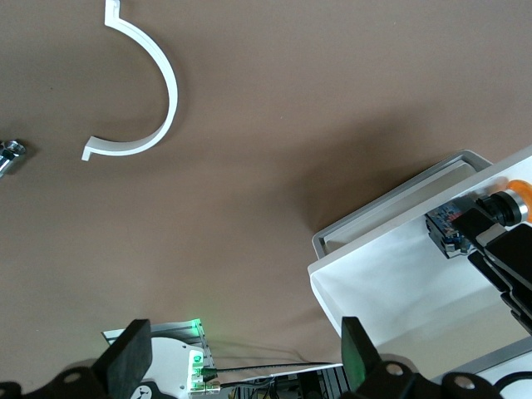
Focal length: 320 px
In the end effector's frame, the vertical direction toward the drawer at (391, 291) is down.
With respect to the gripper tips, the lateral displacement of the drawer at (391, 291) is 14.2 cm to the right.
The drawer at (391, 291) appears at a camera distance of 34.5 cm.
